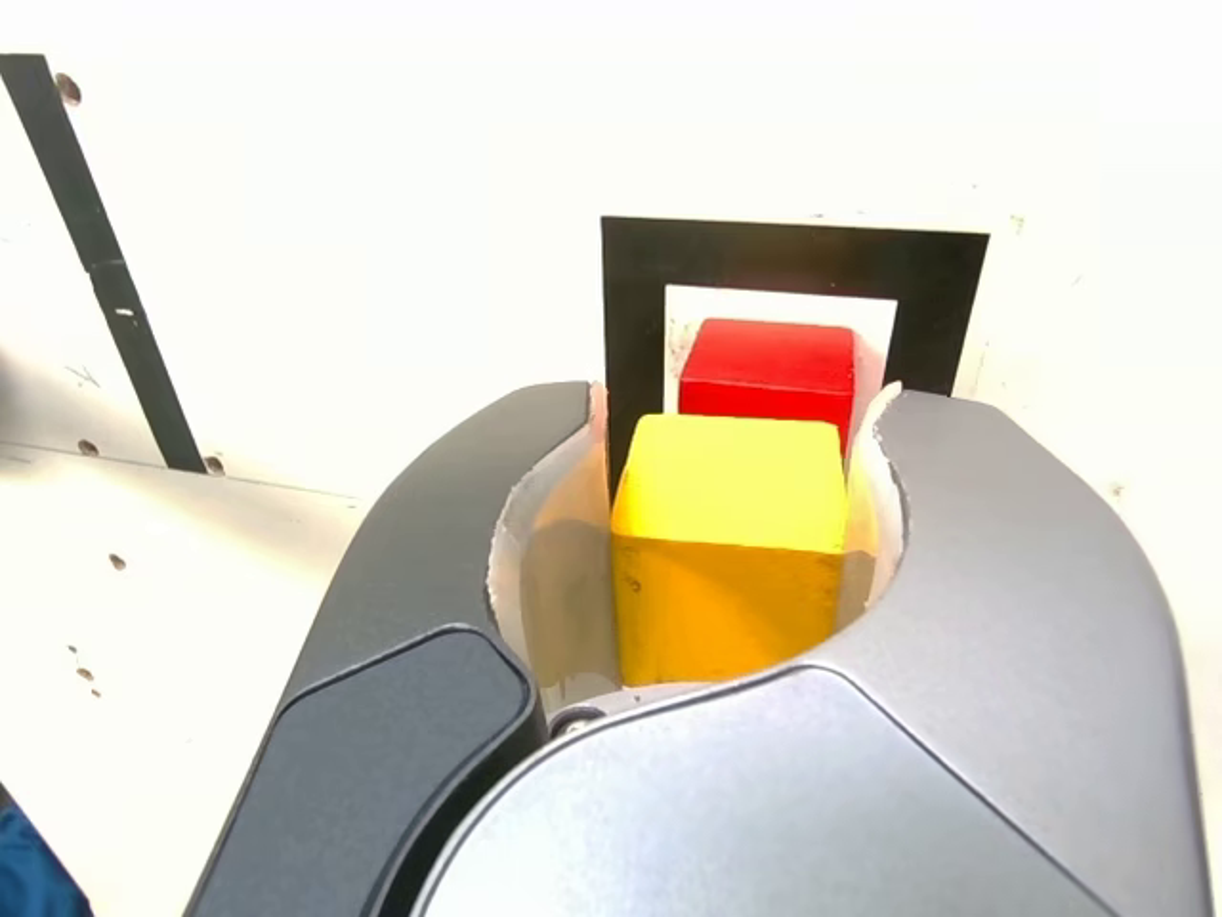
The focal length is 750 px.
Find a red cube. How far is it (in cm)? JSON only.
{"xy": [778, 371], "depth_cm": 17.8}
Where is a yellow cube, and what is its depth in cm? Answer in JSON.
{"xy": [697, 568], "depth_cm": 11.9}
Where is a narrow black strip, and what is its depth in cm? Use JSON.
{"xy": [31, 109], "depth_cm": 23.3}
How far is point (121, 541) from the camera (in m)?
0.342
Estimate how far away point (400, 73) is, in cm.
19.7
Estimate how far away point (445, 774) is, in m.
0.062
